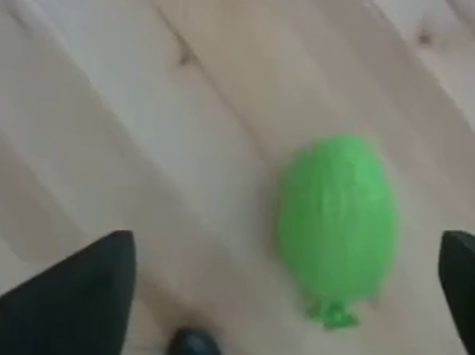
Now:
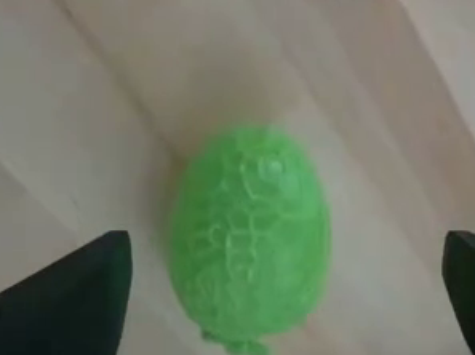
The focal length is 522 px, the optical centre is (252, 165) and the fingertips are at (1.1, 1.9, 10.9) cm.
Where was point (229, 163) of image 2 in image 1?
[318, 152]
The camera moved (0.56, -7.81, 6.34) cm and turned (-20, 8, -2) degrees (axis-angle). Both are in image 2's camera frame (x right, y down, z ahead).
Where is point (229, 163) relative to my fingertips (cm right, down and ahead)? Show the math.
Match in image 1: (318, 152)
Lens distortion: small
Corrected for the turn = (318, 152) rotated by (20, -8, 2) degrees = (250, -38)
Disparity in y = -38 - 163 = -201 px
Pixels from centre = -38 - 165 = -203 px
Depth = (focal length * move down - pixels from centre * move ahead) / disparity = (522 * (-7.81) - (-203) * 6.34) / (-201) = (-4076.82 - (-1287.02)) / (-201) = -2789.8 / (-201) = 13.9 cm
Right of the camera = (x - centre x) * depth / focal length = (229 - 252) * 13.9 / 522 = -0.6 cm
Down from the camera = (y - centre y) * depth / focal length = (163 - 165) * 13.9 / 522 = -0.1 cm
From the fingertips = (right, down, depth) - fingertips = (-0.6, -0.1, 13.9) - (1.1, 1.9, 10.9) = (-1.7, -2.0, 3.0) cm
If I closed now, would that point be between the fingertips? no
